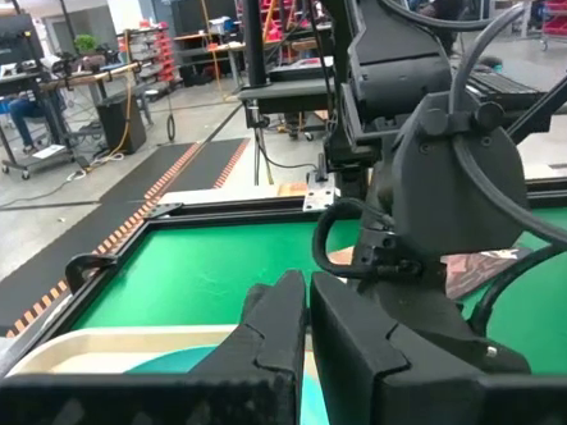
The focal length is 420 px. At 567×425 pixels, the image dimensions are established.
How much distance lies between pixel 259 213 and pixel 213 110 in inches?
182.97

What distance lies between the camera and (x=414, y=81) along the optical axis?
28.1cm

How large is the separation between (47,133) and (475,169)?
522.5 centimetres

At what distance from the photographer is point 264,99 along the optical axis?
109.1 centimetres

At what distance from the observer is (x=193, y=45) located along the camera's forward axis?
5.477 metres

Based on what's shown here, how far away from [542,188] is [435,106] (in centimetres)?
57.5

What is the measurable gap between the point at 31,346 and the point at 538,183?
0.770m

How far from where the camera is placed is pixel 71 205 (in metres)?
3.197

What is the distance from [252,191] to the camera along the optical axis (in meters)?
0.841

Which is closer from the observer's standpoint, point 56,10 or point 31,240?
point 31,240

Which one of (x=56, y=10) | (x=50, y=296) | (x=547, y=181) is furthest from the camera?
(x=56, y=10)

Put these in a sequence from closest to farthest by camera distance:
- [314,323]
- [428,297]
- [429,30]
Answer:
[314,323]
[428,297]
[429,30]

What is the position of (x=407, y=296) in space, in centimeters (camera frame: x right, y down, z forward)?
(7.3, 4.9, 24.6)

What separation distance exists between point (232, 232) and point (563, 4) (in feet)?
17.431

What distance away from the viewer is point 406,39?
1.014 feet

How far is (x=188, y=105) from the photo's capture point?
539.2cm

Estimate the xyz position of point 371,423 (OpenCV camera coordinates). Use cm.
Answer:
(1.3, 3.1, 6.2)

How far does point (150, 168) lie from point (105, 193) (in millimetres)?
538

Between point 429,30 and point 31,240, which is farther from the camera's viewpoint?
point 31,240

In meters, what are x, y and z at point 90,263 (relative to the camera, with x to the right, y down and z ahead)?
(-0.299, 0.078, 0.627)

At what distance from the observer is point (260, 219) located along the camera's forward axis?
0.723m

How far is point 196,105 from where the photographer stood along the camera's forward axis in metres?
5.354

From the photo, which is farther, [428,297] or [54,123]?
[54,123]
